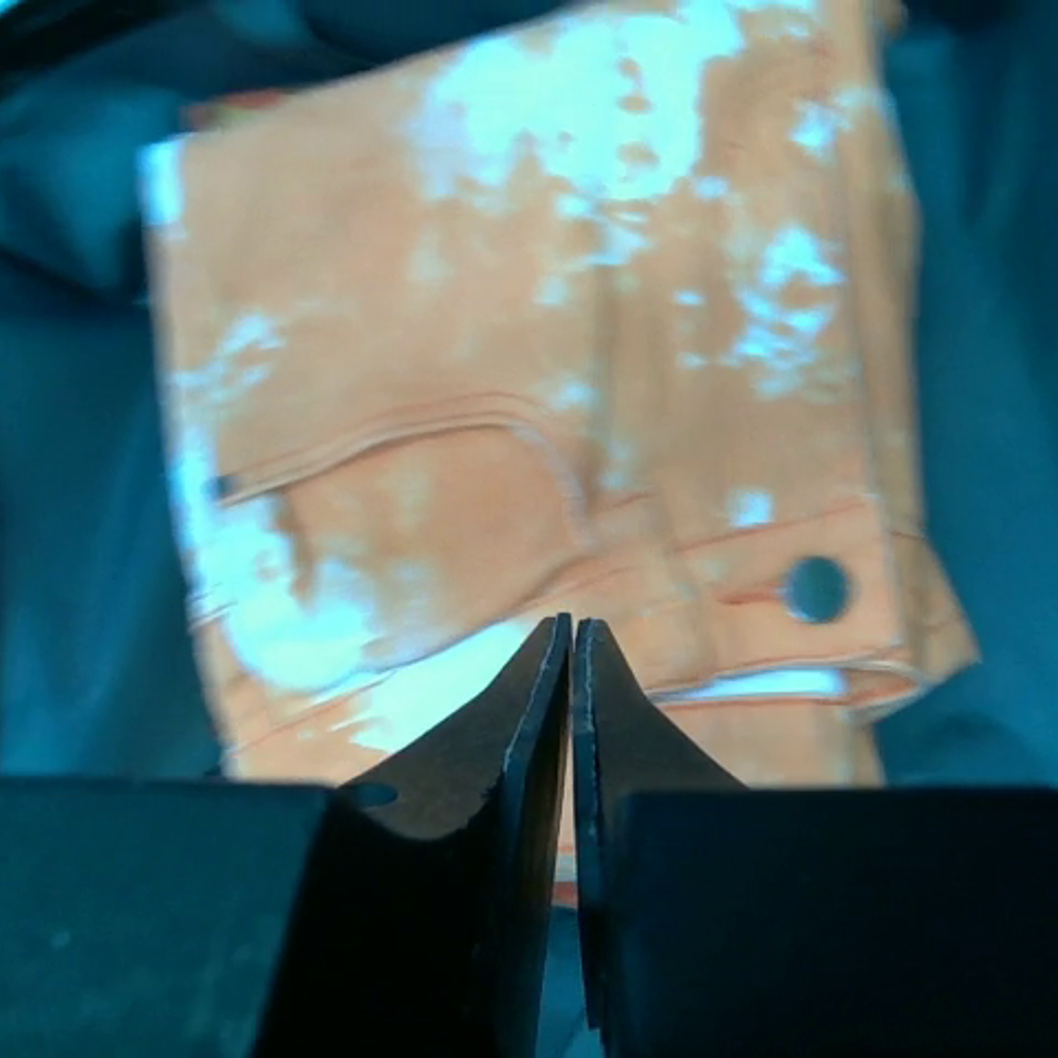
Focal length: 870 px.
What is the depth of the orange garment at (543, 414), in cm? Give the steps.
True span ≈ 22.7 cm
Edge pixels: (169, 459), (911, 371)
Span in the image = √((911 − 169)² + (459 − 371)²) = 747 px
Depth = focal length × true span ÷ span in the image = 870 × 22.7 ÷ 747 = 26.4 cm
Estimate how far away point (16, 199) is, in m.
0.322
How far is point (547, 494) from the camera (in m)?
0.254
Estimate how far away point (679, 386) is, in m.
0.249
